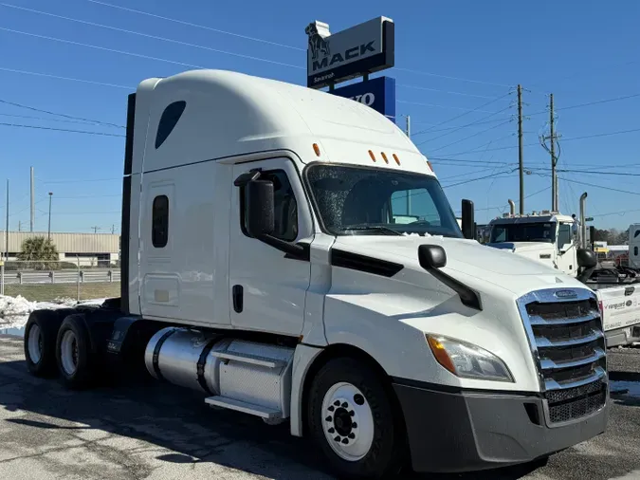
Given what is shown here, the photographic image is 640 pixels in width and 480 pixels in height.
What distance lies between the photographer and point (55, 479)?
16.1 ft

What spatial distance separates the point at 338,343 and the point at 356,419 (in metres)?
0.58

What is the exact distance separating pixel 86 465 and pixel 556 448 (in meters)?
3.70

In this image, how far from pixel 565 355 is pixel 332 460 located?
1.92m

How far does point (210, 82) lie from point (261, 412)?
11.2 feet

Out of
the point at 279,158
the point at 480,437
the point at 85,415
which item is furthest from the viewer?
the point at 85,415

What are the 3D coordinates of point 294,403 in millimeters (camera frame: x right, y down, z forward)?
(-209, 1333, 5152)

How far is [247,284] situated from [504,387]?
8.42 ft

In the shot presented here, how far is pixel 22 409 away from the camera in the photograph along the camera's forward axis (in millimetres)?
7227

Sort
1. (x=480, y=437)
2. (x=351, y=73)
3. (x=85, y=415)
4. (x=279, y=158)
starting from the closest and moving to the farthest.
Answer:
(x=480, y=437) < (x=279, y=158) < (x=85, y=415) < (x=351, y=73)

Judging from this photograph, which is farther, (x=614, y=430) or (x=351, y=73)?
(x=351, y=73)

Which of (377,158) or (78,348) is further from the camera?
(78,348)

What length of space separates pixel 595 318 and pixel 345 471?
2.29 meters

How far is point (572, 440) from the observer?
4.47 m

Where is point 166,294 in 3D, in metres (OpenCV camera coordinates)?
(-1.68, 0.60, 6.90)

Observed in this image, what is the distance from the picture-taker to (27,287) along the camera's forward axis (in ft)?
87.0

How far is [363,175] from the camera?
19.1ft

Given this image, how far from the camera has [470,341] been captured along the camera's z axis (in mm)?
4297

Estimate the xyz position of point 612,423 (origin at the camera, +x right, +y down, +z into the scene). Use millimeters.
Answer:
(2977, 1864, 6422)

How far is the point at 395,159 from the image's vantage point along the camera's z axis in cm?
626

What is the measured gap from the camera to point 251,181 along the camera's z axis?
5.22m

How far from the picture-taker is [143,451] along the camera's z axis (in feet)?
18.5

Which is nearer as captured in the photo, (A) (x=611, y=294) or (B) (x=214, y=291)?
(B) (x=214, y=291)
